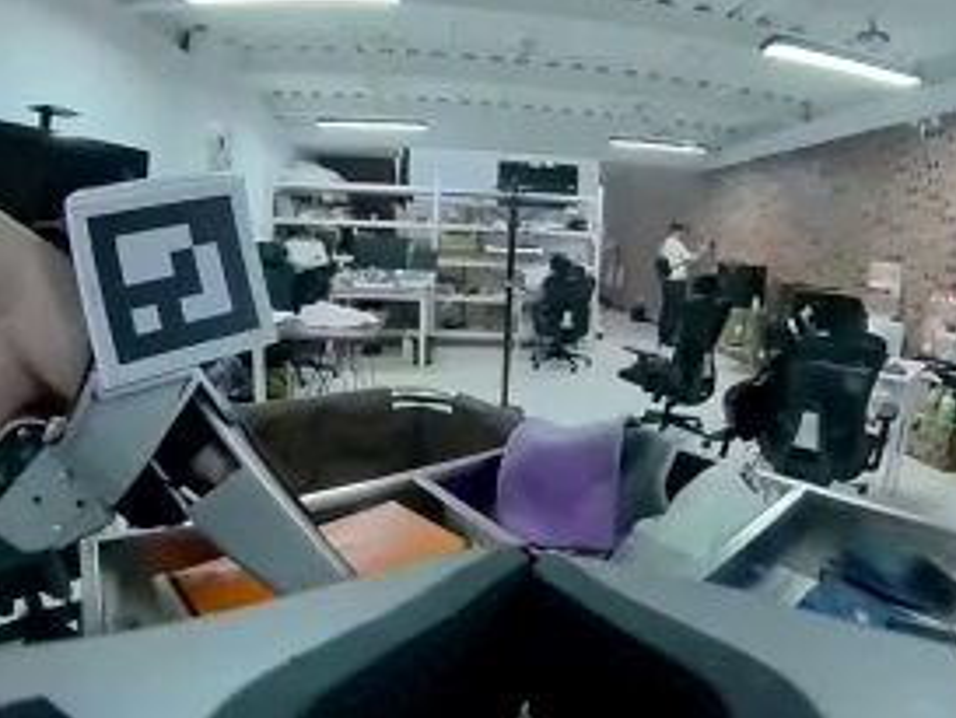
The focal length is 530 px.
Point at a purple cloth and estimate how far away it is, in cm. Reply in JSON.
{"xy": [558, 471], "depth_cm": 39.1}
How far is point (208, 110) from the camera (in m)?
3.82
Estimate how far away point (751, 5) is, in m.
2.98
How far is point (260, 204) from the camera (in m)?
4.43
